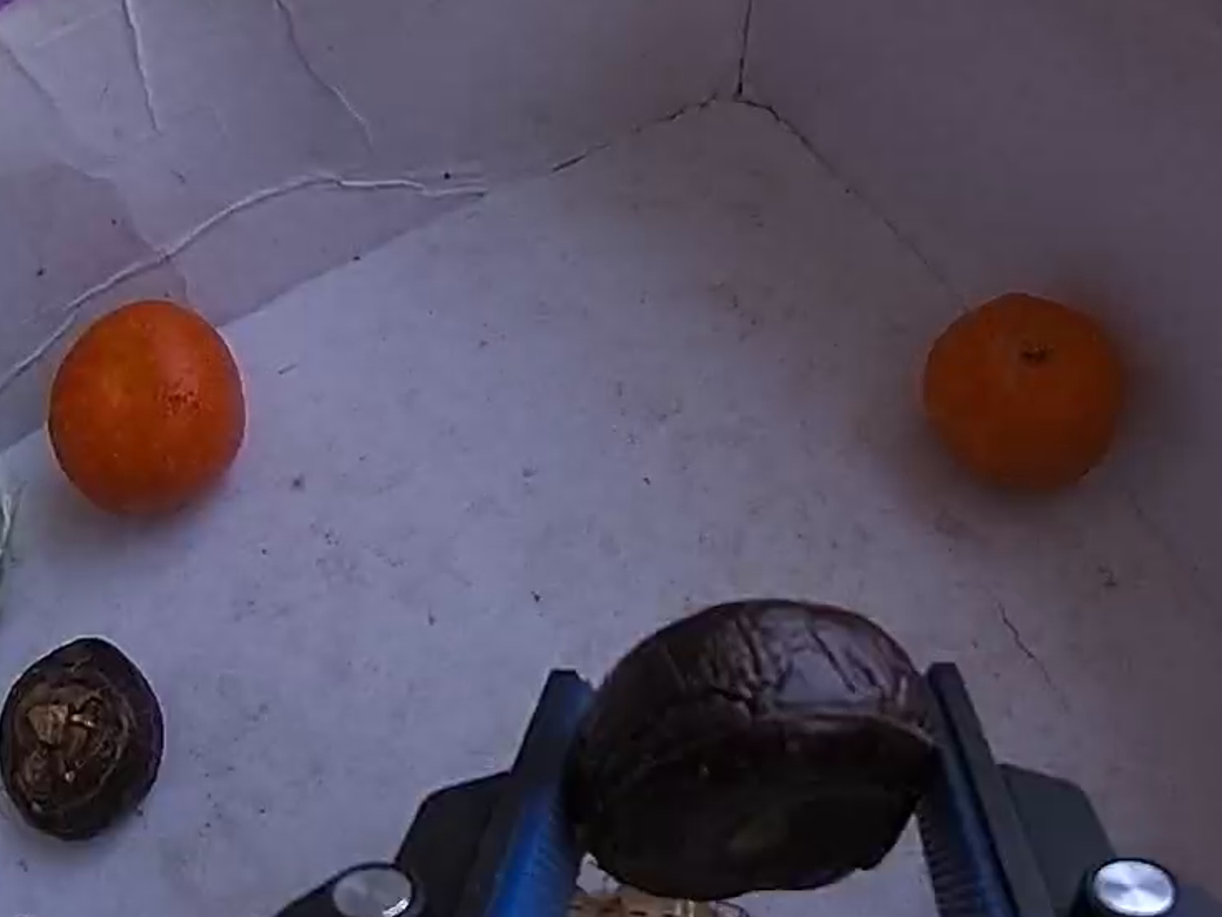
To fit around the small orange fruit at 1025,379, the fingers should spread 4.0 centimetres.
